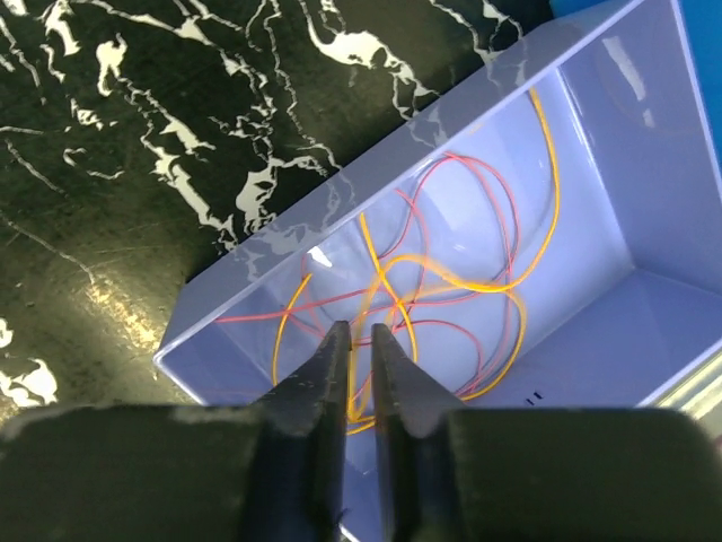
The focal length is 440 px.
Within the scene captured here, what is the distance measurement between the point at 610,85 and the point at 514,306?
12.5 cm

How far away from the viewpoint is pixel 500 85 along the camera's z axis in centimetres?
17.0

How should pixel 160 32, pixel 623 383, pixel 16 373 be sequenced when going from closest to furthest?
pixel 160 32
pixel 16 373
pixel 623 383

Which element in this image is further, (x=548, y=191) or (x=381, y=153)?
(x=548, y=191)

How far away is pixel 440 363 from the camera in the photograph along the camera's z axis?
0.857 ft

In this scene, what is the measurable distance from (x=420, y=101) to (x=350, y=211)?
0.319ft

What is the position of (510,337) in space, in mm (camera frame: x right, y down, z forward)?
(89, 37, 270)

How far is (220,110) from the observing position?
0.195m

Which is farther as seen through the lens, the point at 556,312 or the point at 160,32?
the point at 556,312

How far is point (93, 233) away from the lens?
196 millimetres

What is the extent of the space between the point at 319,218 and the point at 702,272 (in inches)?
8.11

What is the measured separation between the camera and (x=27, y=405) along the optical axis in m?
0.210

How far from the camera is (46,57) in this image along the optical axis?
0.568 ft

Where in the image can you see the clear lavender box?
(260, 254)

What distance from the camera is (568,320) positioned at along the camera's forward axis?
0.913 feet

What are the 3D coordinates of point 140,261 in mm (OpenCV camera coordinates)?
(-105, -7, 204)

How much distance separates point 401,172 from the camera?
0.505 ft
